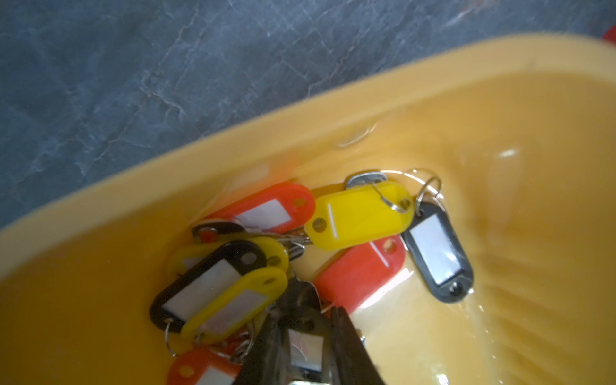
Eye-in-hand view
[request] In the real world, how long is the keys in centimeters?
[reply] 4.9 cm end to end.
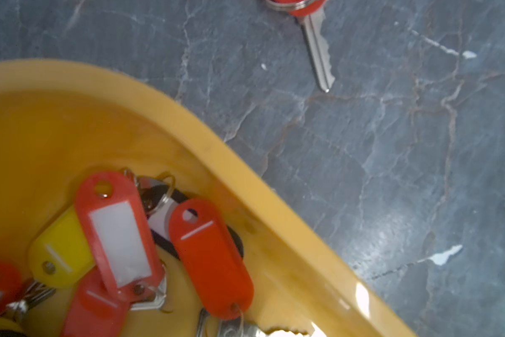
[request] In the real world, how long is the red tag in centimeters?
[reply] 4.8 cm end to end.
